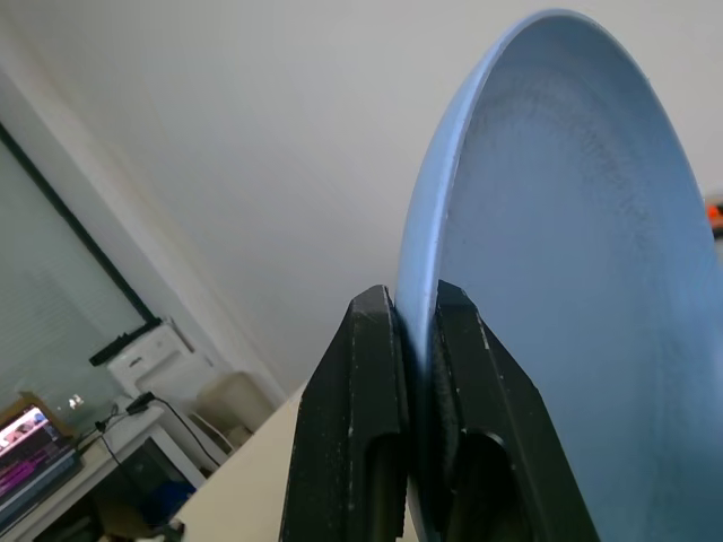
real distance the spot at pixel x=659, y=487 to the spot at pixel x=664, y=146: 14 centimetres
real distance the spot at pixel x=520, y=99 to the spot at pixel x=580, y=224: 6 centimetres
real distance the spot at pixel x=630, y=120 to the spot at pixel x=486, y=193: 9 centimetres
depth of the spot at pixel x=486, y=193: 13 centimetres
the spot at pixel x=659, y=487 observed depth: 16 centimetres
the spot at pixel x=520, y=99 depth value: 13 centimetres
